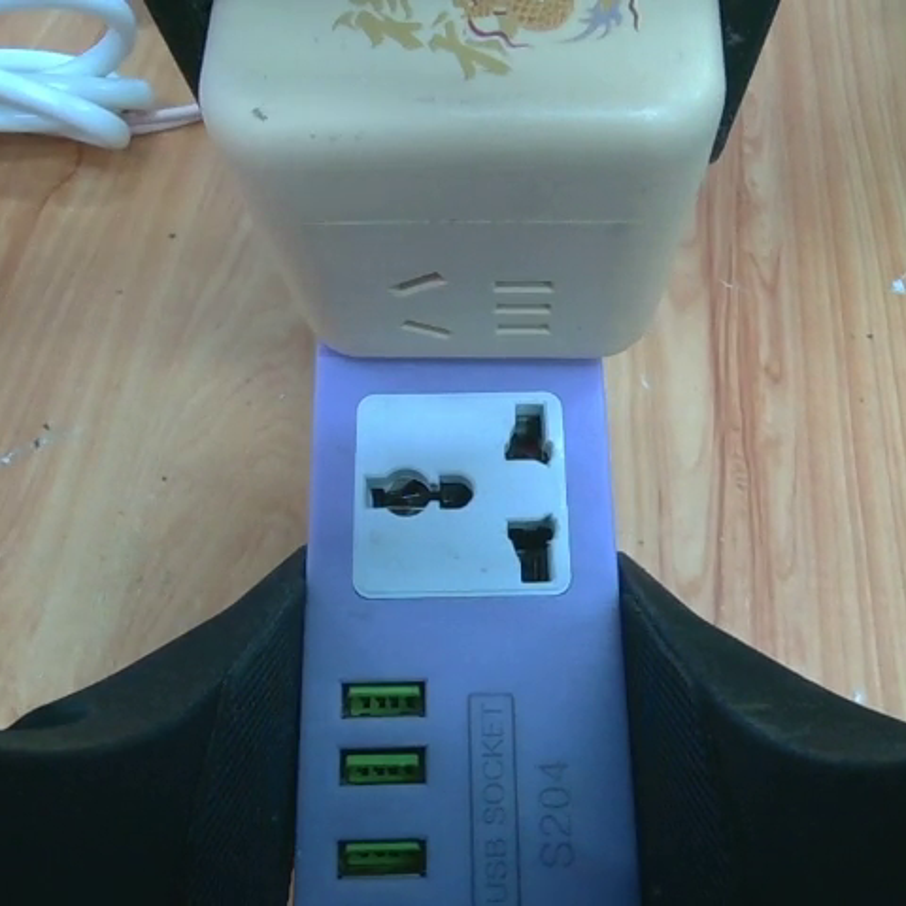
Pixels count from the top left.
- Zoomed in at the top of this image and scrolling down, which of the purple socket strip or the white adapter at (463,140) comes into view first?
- The white adapter
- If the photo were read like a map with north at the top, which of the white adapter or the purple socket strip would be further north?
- The white adapter
